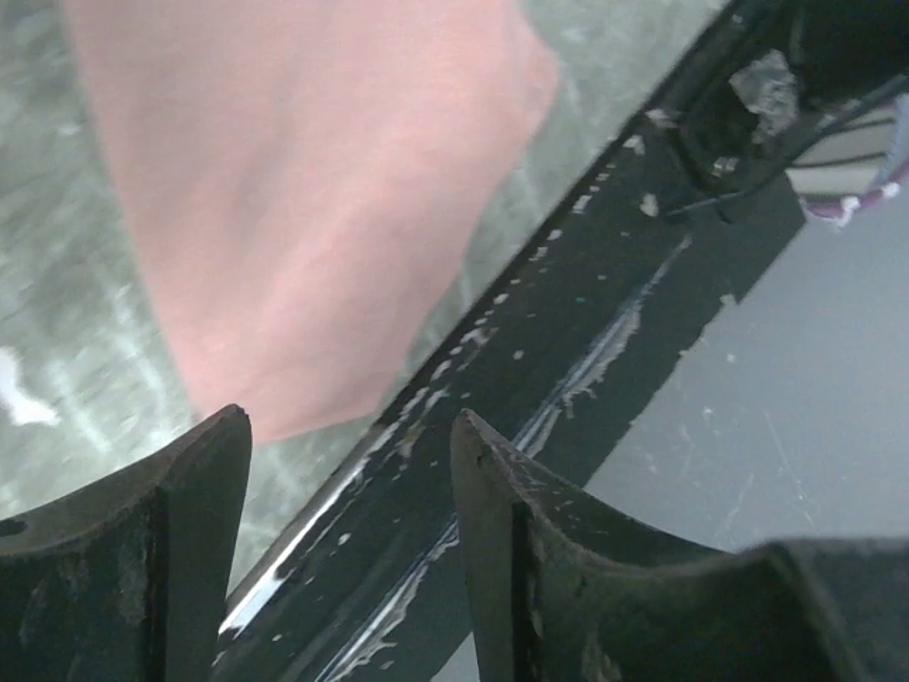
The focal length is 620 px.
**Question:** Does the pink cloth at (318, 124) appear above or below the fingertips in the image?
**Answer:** above

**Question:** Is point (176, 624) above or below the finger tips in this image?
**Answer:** below

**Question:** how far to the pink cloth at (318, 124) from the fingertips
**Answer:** 13.3cm

